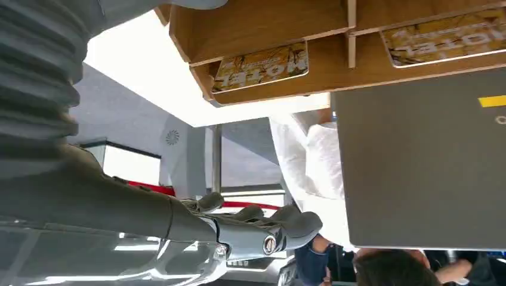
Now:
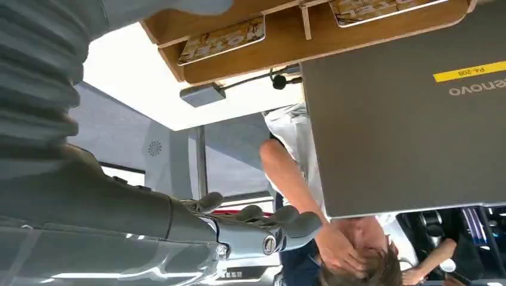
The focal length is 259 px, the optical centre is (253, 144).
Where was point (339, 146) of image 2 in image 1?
[368, 170]
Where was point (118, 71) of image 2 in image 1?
[143, 70]
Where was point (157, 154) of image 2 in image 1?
[175, 143]
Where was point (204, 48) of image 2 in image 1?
[240, 75]
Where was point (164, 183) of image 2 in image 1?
[180, 172]
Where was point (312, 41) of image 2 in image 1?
[355, 70]
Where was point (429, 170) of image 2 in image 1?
[467, 206]
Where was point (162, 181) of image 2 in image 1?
[177, 170]
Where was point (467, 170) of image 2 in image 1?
out of view
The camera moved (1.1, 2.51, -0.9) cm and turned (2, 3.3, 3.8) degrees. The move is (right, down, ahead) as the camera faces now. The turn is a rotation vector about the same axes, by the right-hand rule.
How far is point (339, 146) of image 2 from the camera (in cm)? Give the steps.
Same point in image 1: (368, 170)
Lens distortion: small
Without the rotation = (368, 170) rotated by (-2, -3.3, -3.8) degrees = (353, 171)
Parallax in y = 171 - 146 = 25 px
Pixels from centre = 171 - 144 = 27 px
Depth = (focal length * move down - pixels from centre * move ahead) / parallax = (259 * 2.51 - 27 * (-0.9)) / 25 = (650.09 - (-24.3)) / 25 = 674.39 / 25 = 27.0 cm
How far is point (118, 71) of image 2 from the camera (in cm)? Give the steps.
Same point in image 1: (143, 70)
Lens distortion: small
Without the rotation = (143, 70) rotated by (-2, -3.3, -3.8) degrees = (122, 86)
Parallax in y = 86 - 71 = 15 px
Pixels from centre = 86 - 144 = -58 px
Depth = (focal length * move down - pixels from centre * move ahead) / parallax = (259 * 2.51 - (-58) * (-0.9)) / 15 = (650.09 - 52.2) / 15 = 597.89 / 15 = 39.9 cm
